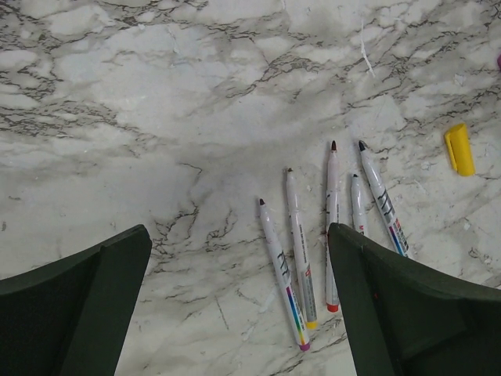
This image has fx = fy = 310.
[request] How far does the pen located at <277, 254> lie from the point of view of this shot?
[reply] Close to 22.4 cm.
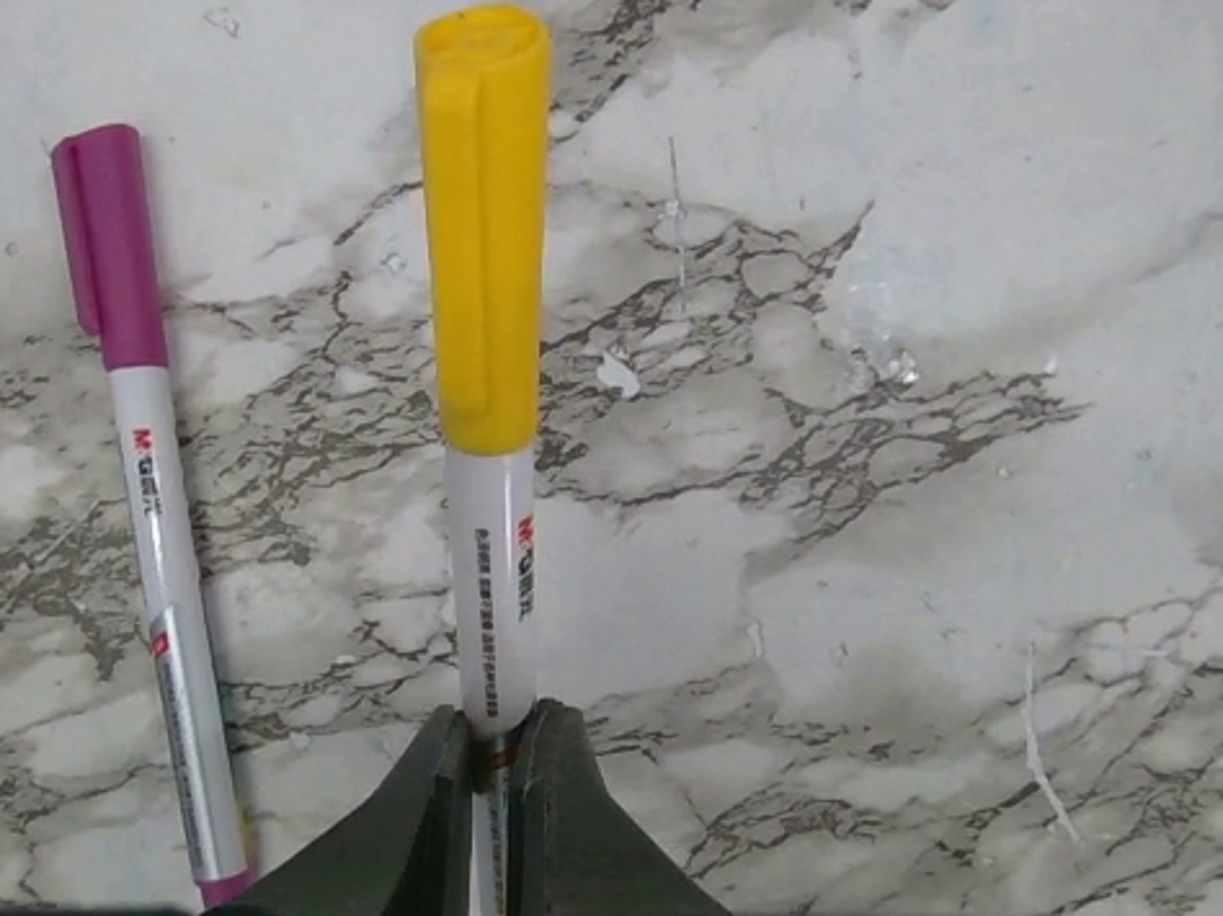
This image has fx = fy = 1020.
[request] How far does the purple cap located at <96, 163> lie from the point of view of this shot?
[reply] Close to 16.9 cm.
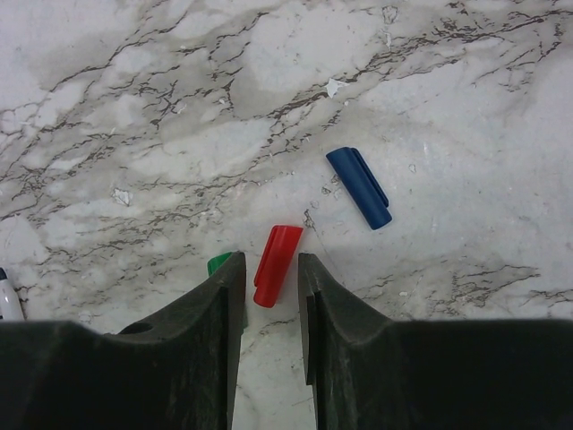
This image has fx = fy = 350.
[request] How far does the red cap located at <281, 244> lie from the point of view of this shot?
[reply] Close to 16.9 cm.
